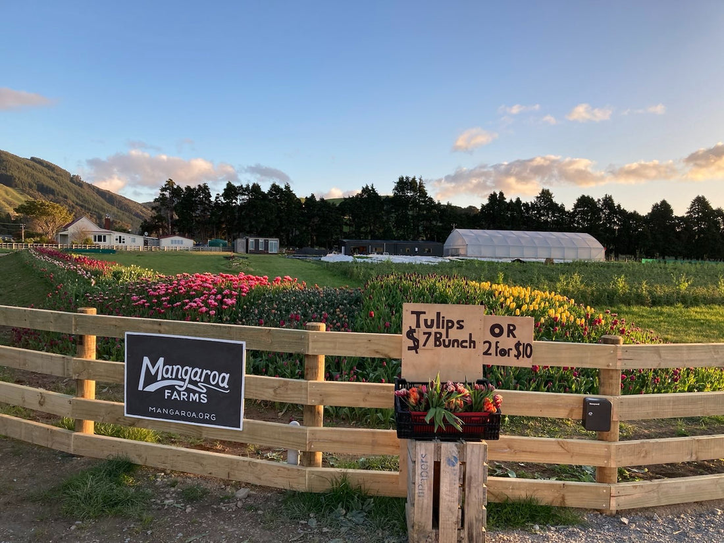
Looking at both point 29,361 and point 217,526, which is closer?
point 217,526

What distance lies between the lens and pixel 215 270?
26.0 metres

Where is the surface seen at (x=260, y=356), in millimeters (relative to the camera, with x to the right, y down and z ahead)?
(-1393, 1163, 6191)

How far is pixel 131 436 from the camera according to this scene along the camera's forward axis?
4.09 meters

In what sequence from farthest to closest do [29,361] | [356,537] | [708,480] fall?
[29,361], [708,480], [356,537]

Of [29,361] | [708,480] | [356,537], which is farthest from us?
[29,361]

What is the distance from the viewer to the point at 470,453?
2695 mm

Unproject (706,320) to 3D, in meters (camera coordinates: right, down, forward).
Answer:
(9.07, 1.28, 11.90)

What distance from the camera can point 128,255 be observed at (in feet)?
124

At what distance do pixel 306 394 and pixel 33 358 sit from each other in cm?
264

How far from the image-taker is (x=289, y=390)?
3307mm

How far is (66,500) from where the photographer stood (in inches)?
127

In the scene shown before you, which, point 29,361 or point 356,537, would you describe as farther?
point 29,361

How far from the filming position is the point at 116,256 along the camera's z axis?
115 ft

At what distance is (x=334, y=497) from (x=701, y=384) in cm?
559

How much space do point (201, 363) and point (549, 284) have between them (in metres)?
14.7

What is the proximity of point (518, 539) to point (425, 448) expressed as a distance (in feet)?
3.12

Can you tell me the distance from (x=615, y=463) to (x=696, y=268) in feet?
93.0

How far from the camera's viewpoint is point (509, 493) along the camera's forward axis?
127 inches

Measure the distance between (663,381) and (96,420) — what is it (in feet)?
21.1

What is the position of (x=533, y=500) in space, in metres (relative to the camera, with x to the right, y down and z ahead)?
(1.22, 1.64, 3.23)

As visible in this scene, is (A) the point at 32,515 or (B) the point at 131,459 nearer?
(A) the point at 32,515

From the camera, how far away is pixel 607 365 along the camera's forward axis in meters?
3.20
